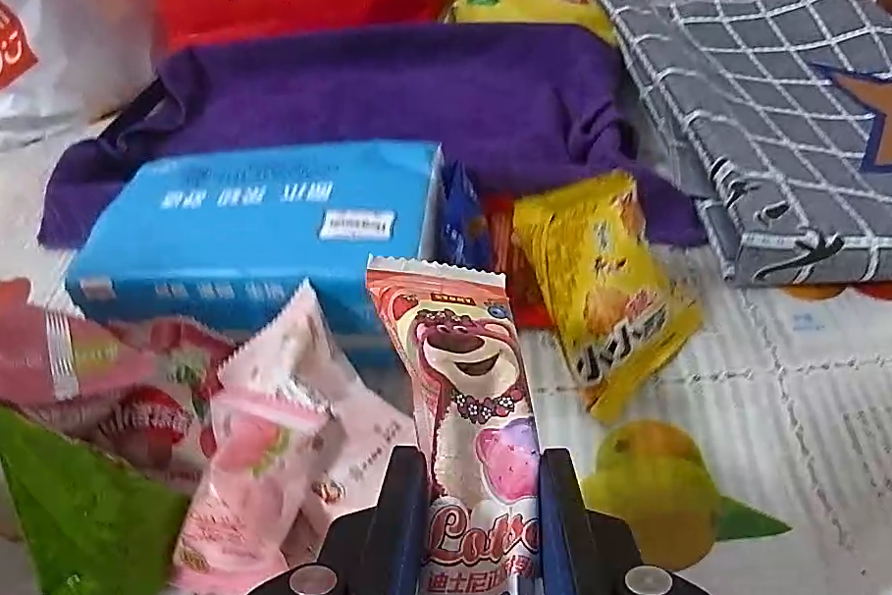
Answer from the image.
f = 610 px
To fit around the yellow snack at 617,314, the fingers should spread 2 inches.
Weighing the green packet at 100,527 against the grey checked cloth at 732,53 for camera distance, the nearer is the green packet.
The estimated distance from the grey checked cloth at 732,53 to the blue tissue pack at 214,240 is 15 inches.
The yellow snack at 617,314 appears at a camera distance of 8 inches.
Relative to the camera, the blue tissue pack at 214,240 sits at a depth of 8 inches.
